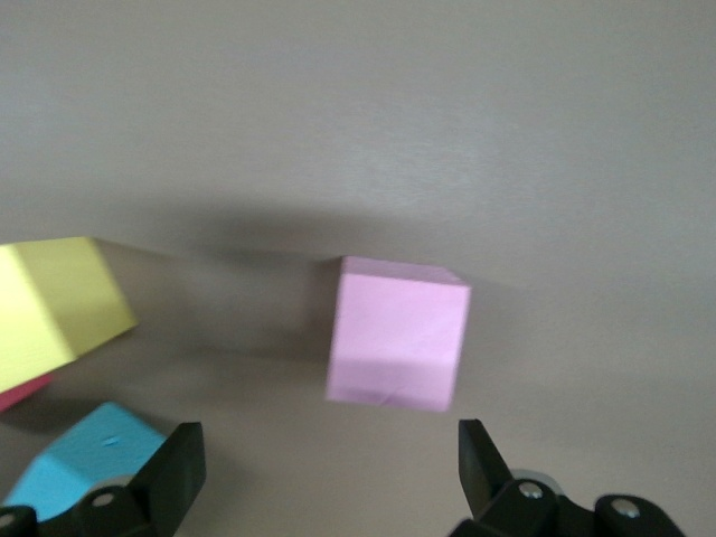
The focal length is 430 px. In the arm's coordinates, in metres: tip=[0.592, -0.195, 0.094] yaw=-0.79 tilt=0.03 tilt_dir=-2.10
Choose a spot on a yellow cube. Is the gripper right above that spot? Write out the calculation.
Yellow cube: pixel (63, 304)
Going straight down, the gripper lands at: (336, 380)
Gap right in the image ~ -0.136 m
Gap up in the image ~ 0.036 m
Image right, in the arm's axes = (cos(yaw), sin(yaw)) = (cos(-0.79), sin(-0.79)) = (0.704, -0.710)
Image up, in the arm's axes = (-sin(yaw), cos(yaw)) = (0.710, 0.704)
Move = gap right * image right + gap up * image up = -0.136 * (0.704, -0.710) + 0.036 * (0.710, 0.704) = (-0.070, 0.122) m
Goal = tip + move = (0.592, -0.195) + (-0.070, 0.122) = (0.522, -0.073) m
Length of the move = sqrt((-0.070)**2 + 0.122**2) = 0.141 m
Lined up (within 0.02 m)? 0.141 >= 0.02, so no
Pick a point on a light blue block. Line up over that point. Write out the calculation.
Light blue block: pixel (110, 444)
Going straight down, the gripper lands at: (336, 380)
Gap right in the image ~ -0.132 m
Gap up in the image ~ -0.051 m
Image right, in the arm's axes = (cos(yaw), sin(yaw)) = (cos(-0.79), sin(-0.79)) = (0.704, -0.710)
Image up, in the arm's axes = (-sin(yaw), cos(yaw)) = (0.710, 0.704)
Move = gap right * image right + gap up * image up = -0.132 * (0.704, -0.710) + (-0.051) * (0.710, 0.704) = (-0.129, 0.058) m
Goal = tip + move = (0.592, -0.195) + (-0.129, 0.058) = (0.463, -0.137) m
Length of the move = sqrt((-0.129)**2 + 0.058**2) = 0.141 m
Lined up already (within 0.02 m)? 0.141 >= 0.02, so no
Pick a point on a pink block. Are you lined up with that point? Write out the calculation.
Pink block: pixel (401, 312)
Going straight down, the gripper lands at: (336, 380)
Gap right in the image ~ 0.030 m
Gap up in the image ~ 0.033 m
Image right, in the arm's axes = (cos(yaw), sin(yaw)) = (cos(-0.79), sin(-0.79)) = (0.704, -0.710)
Image up, in the arm's axes = (-sin(yaw), cos(yaw)) = (0.710, 0.704)
Move = gap right * image right + gap up * image up = 0.030 * (0.704, -0.710) + 0.033 * (0.710, 0.704) = (0.045, 0.002) m
Goal = tip + move = (0.592, -0.195) + (0.045, 0.002) = (0.637, -0.193) m
Length of the move = sqrt(0.045**2 + 0.002**2) = 0.045 m
Lined up (within 0.02 m)? 0.045 >= 0.02, so no
